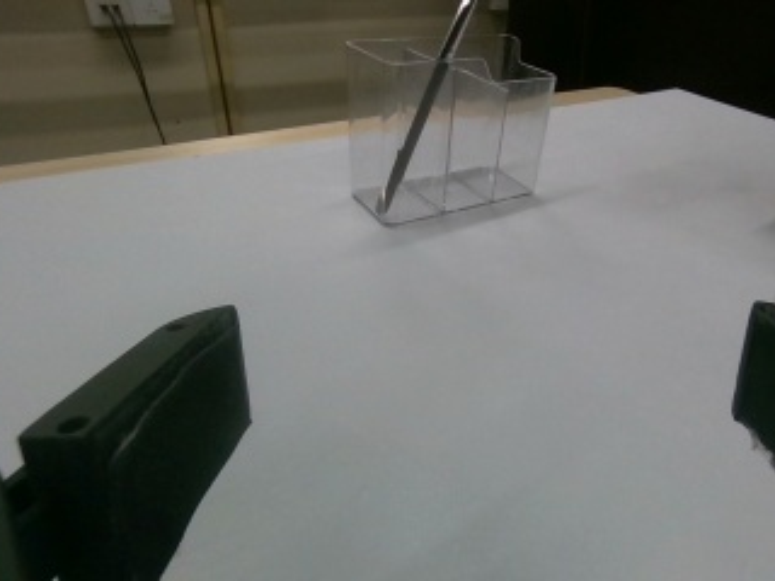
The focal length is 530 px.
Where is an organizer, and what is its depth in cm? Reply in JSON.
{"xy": [471, 168], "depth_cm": 34.5}
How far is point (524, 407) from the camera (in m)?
0.22
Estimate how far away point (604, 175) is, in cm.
43.5
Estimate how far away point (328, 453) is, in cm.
19.7
